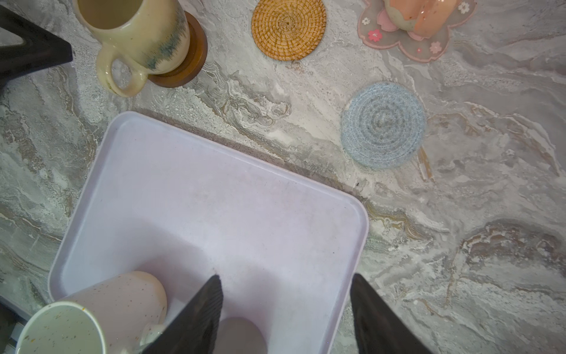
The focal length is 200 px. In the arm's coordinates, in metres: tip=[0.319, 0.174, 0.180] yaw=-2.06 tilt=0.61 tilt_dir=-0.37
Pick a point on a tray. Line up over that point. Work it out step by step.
Tray: at (187, 211)
Spot straight below the gripper: (294, 234)
Offset right in the picture: about -0.147 m
Offset up in the picture: about 0.026 m
Picture right, in the arm's axes = (cos(yaw), sin(yaw)) = (cos(-2.06), sin(-2.06)) = (-0.470, -0.883)
Picture up, in the arm's axes = (-sin(yaw), cos(yaw)) = (0.883, -0.470)
Move = offset right * picture right + offset up * picture up = -0.147 * (-0.470, -0.883) + 0.026 * (0.883, -0.470) = (0.092, 0.118) m
New position = tip + move = (0.319, 0.174) + (0.092, 0.118) = (0.411, 0.292) m
Length of the move = sqrt(0.092^2 + 0.118^2) = 0.150 m
Already lined up (within 0.02 m)? 0.150 >= 0.02, so no
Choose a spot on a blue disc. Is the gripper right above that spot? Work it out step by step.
Blue disc: at (384, 122)
Spot straight below the gripper: (294, 234)
Offset right in the picture: about 0.117 m
Offset up in the picture: about 0.135 m
Picture right, in the arm's axes = (cos(yaw), sin(yaw)) = (cos(-2.06), sin(-2.06)) = (-0.470, -0.883)
Picture up, in the arm's axes = (-sin(yaw), cos(yaw)) = (0.883, -0.470)
Move = offset right * picture right + offset up * picture up = 0.117 * (-0.470, -0.883) + 0.135 * (0.883, -0.470) = (0.064, -0.167) m
New position = tip + move = (0.319, 0.174) + (0.064, -0.167) = (0.383, 0.007) m
Length of the move = sqrt(0.064^2 + (-0.167)^2) = 0.179 m
Lined up (within 0.02 m)? 0.179 >= 0.02, so no
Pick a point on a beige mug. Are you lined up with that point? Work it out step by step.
Beige mug: at (140, 30)
Spot straight below the gripper: (294, 234)
Offset right in the picture: about -0.159 m
Offset up in the picture: about 0.204 m
Picture right, in the arm's axes = (cos(yaw), sin(yaw)) = (cos(-2.06), sin(-2.06)) = (-0.470, -0.883)
Picture up, in the arm's axes = (-sin(yaw), cos(yaw)) = (0.883, -0.470)
Move = offset right * picture right + offset up * picture up = -0.159 * (-0.470, -0.883) + 0.204 * (0.883, -0.470) = (0.255, 0.045) m
New position = tip + move = (0.319, 0.174) + (0.255, 0.045) = (0.574, 0.219) m
Length of the move = sqrt(0.255^2 + 0.045^2) = 0.259 m
Lined up (within 0.02 m)? 0.259 >= 0.02, so no
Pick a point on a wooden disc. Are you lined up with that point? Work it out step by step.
Wooden disc: at (287, 22)
Spot straight below the gripper: (294, 234)
Offset right in the picture: about -0.008 m
Offset up in the picture: about 0.277 m
Picture right, in the arm's axes = (cos(yaw), sin(yaw)) = (cos(-2.06), sin(-2.06)) = (-0.470, -0.883)
Picture up, in the arm's axes = (-sin(yaw), cos(yaw)) = (0.883, -0.470)
Move = offset right * picture right + offset up * picture up = -0.008 * (-0.470, -0.883) + 0.277 * (0.883, -0.470) = (0.248, -0.123) m
New position = tip + move = (0.319, 0.174) + (0.248, -0.123) = (0.567, 0.051) m
Length of the move = sqrt(0.248^2 + (-0.123)^2) = 0.277 m
Lined up (within 0.02 m)? 0.277 >= 0.02, so no
